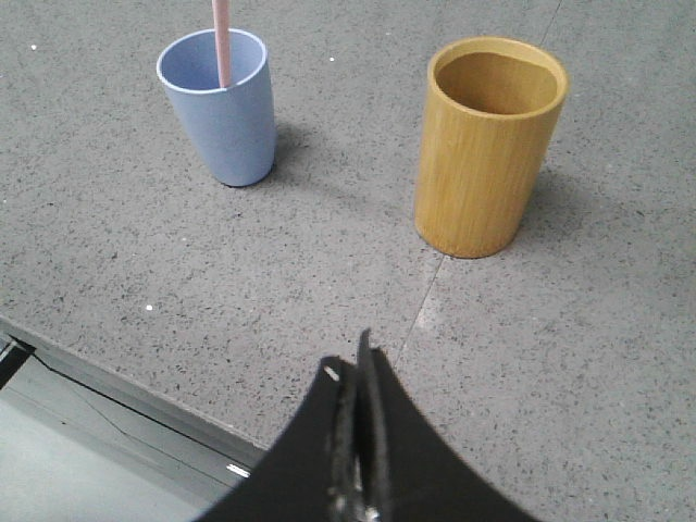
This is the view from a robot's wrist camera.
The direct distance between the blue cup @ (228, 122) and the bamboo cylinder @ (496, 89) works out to 0.187 m.
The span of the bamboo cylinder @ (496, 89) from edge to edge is 0.077 m.
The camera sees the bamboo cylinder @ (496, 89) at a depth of 0.363 m.
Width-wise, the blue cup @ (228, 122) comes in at 0.071 m.
